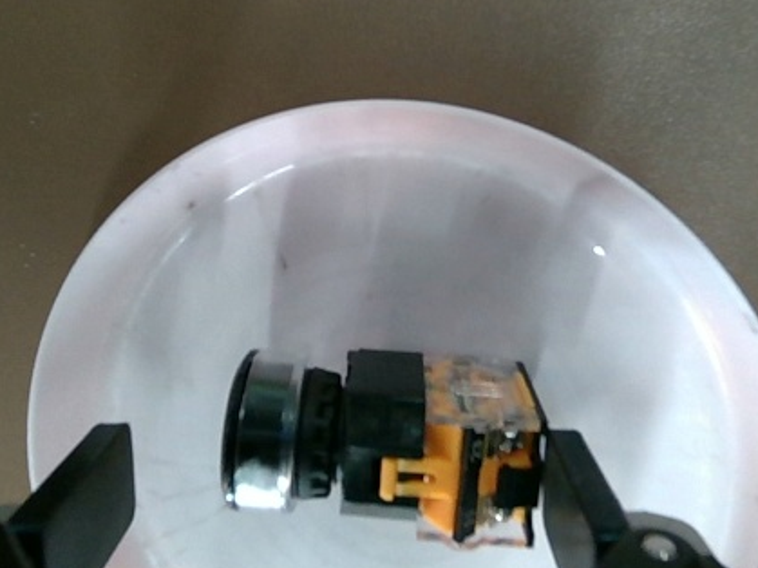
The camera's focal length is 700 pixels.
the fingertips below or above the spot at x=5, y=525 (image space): above
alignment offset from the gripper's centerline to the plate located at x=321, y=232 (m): left 0.007 / up 0.048
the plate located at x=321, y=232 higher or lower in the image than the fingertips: higher
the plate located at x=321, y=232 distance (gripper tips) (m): 0.051
